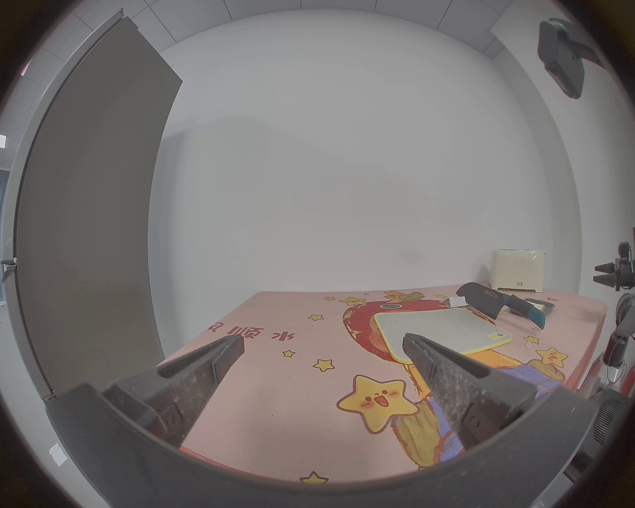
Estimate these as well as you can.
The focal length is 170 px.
[request] What's the depth to the point at [269, 236]? Give it in inches. A rough figure will do.
[reply] 25 inches
[request] Identify the one closer to the camera: the point at [238, 393] or the point at [380, 238].
[reply] the point at [238, 393]
[request] Estimate depth: the point at [289, 148]. Give it in inches. A rough figure will do.
[reply] 25 inches
